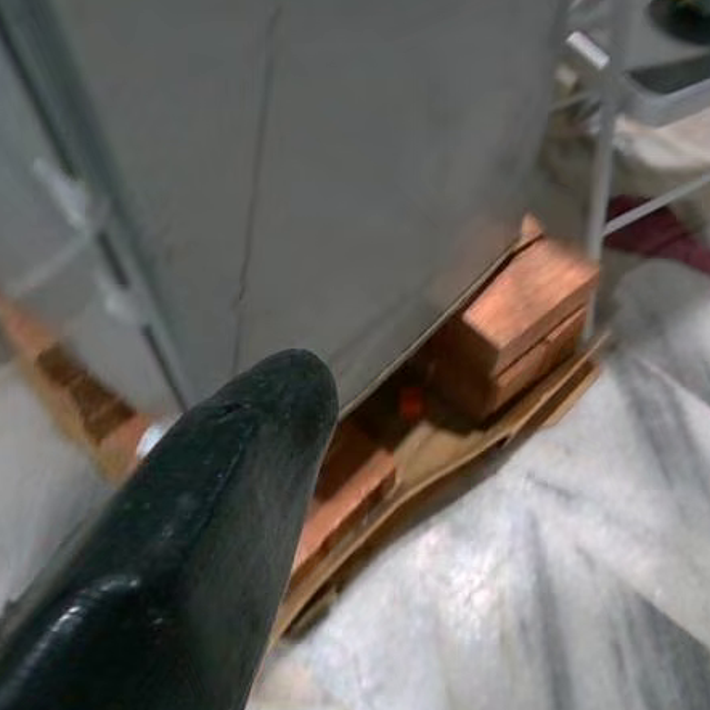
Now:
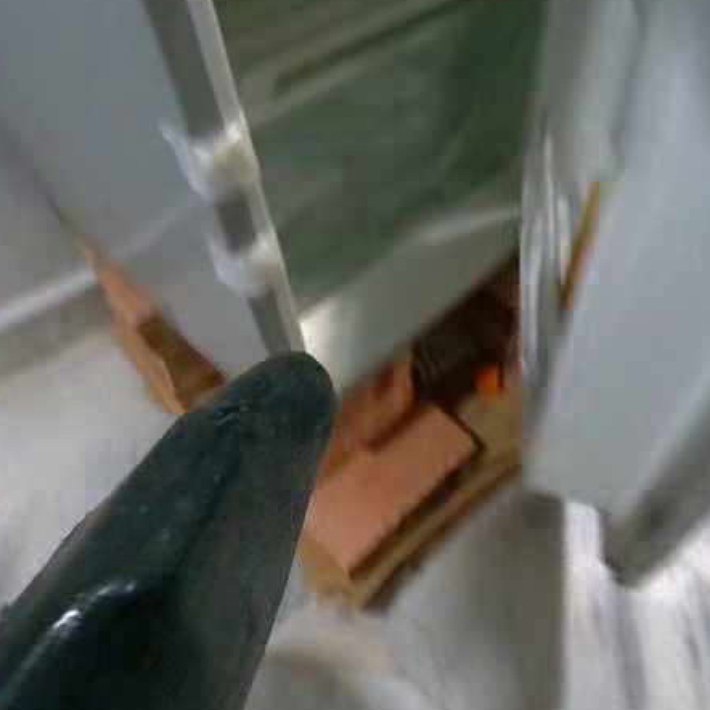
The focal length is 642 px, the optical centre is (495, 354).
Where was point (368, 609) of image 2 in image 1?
[288, 637]
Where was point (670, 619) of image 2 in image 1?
[596, 626]
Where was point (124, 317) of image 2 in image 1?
[26, 353]
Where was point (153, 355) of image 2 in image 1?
[59, 389]
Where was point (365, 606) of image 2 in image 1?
[284, 634]
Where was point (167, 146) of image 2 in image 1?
[43, 184]
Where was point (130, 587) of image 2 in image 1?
on the gripper
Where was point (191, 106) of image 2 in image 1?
[61, 146]
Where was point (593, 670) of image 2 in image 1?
[521, 682]
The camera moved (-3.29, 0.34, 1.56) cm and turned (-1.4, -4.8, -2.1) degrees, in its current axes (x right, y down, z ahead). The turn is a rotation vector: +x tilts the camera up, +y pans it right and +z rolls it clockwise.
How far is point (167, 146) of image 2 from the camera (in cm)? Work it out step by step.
Same point in image 1: (43, 184)
Lens distortion: small
Corrected for the turn = (43, 184) rotated by (1.4, 4.8, 2.1) degrees = (123, 162)
Disparity in x = 123 - 167 = -44 px
Pixels from centre = 123 - 495 = -372 px
Depth = (focal length * move right - pixels from centre * move ahead) / disparity = (642 * (-3.29) - (-372) * 1.56) / (-44) = (-2112.18 - (-580.32)) / (-44) = -1531.86 / (-44) = 34.8 cm
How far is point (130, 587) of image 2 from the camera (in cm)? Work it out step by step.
Same point in image 1: it moves with the camera, so can't triangulate
Estimated depth: about 5.5 cm
